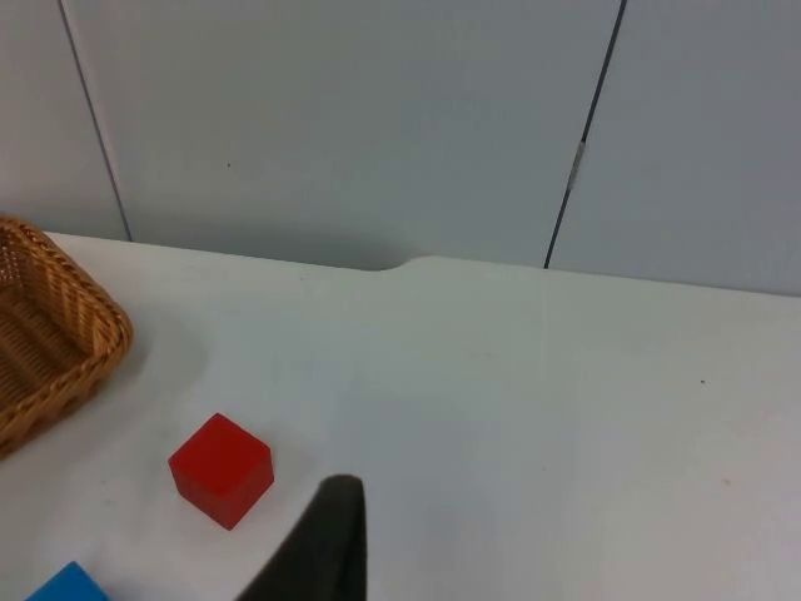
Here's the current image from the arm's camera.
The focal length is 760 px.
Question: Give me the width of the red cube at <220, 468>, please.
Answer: Around 6.4 cm.

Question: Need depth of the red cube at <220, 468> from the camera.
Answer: Around 50.9 cm.

